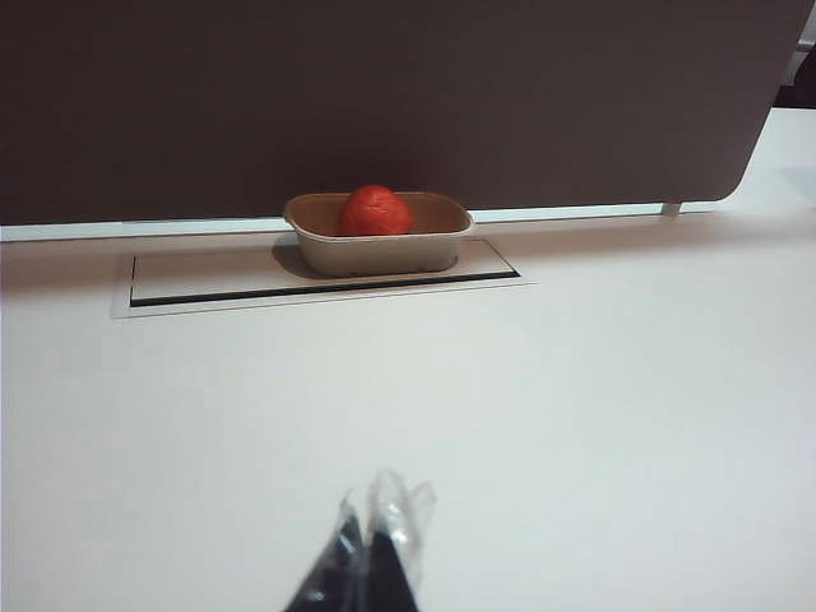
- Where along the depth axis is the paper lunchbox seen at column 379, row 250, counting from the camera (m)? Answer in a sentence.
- The camera is separated from the paper lunchbox seen at column 379, row 250 by 0.553 m.
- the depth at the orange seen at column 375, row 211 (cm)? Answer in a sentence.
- The range from the camera to the orange seen at column 375, row 211 is 55.0 cm.
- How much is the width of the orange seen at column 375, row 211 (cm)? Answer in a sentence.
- The breadth of the orange seen at column 375, row 211 is about 6.8 cm.
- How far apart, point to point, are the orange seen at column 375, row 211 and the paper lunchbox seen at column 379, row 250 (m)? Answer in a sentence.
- From the orange seen at column 375, row 211 to the paper lunchbox seen at column 379, row 250 it is 0.038 m.
